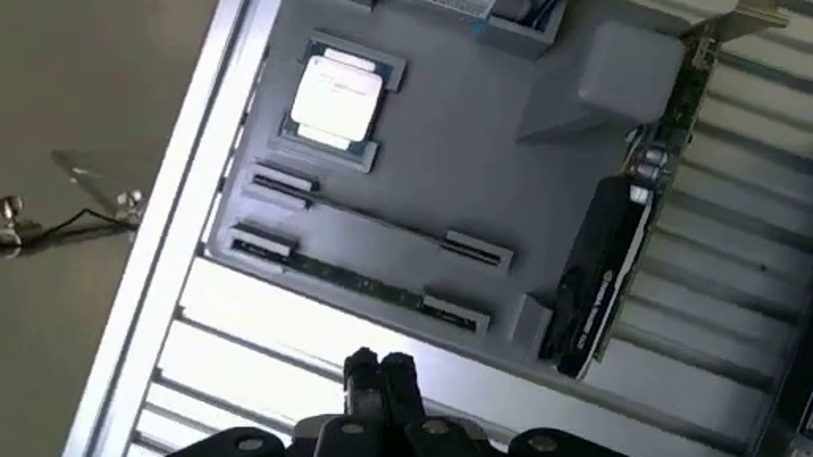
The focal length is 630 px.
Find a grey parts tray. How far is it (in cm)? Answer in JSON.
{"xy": [435, 229], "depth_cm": 33.8}
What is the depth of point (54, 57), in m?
1.235
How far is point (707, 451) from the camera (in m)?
0.342
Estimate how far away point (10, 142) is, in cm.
124.6
